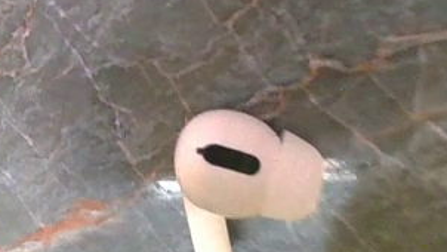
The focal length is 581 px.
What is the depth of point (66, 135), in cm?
10.5
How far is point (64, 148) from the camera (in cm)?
10.7
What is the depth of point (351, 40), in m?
0.080
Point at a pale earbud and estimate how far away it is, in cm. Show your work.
Location: (240, 175)
Edges: (183, 203), (324, 168)
Apparent span = √((324 - 183)² + (203 - 168)²) = 145 px
Physical span ≈ 2.2 cm
Depth = focal length × physical span / apparent span = 581 × 2.2 / 145 = 8.8 cm
